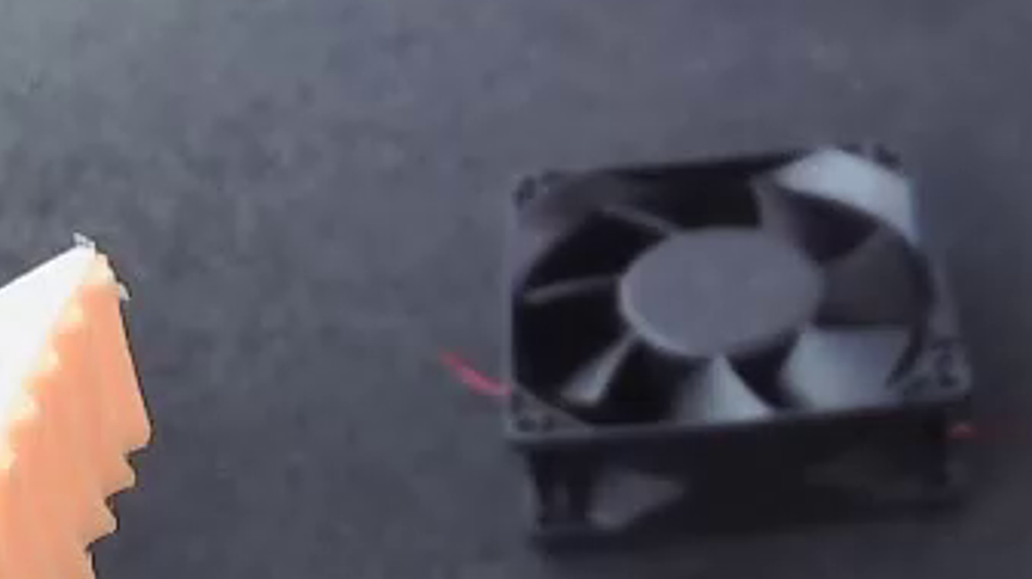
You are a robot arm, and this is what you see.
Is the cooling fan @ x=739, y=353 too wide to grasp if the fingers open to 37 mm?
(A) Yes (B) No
(A)
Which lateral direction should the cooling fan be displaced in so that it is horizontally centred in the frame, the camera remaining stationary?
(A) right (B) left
(B)
